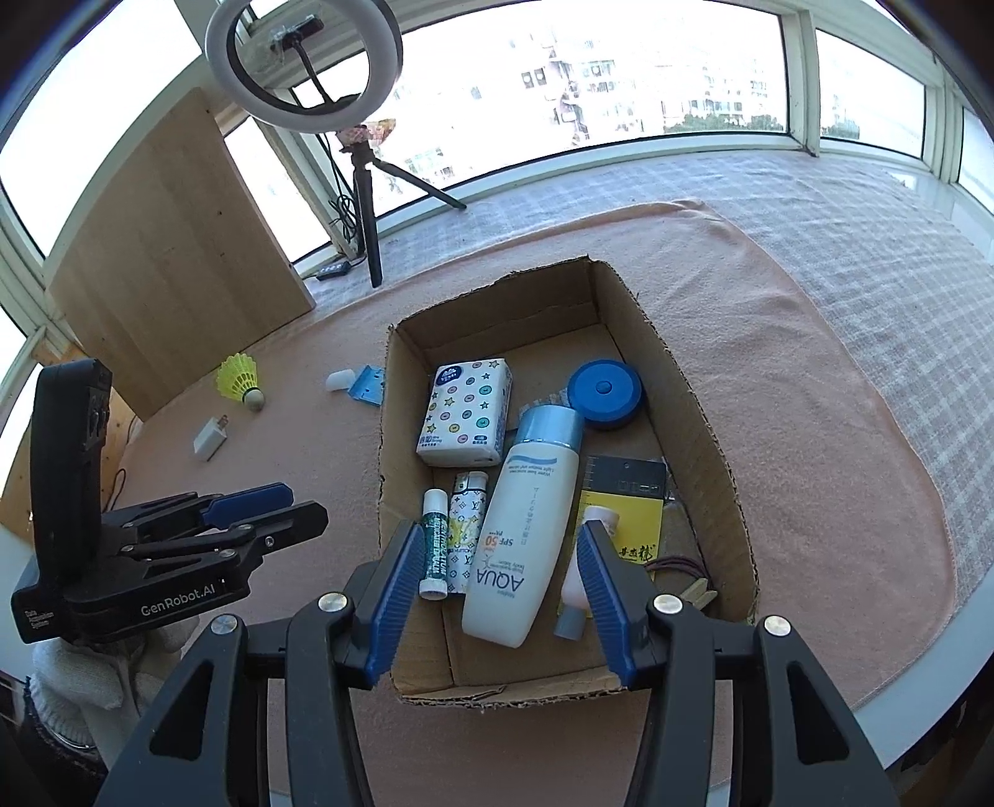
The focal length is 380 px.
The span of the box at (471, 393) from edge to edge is 5.6 centimetres.
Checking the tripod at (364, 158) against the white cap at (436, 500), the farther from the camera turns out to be the tripod.
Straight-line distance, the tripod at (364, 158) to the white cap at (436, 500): 43.6 centimetres.
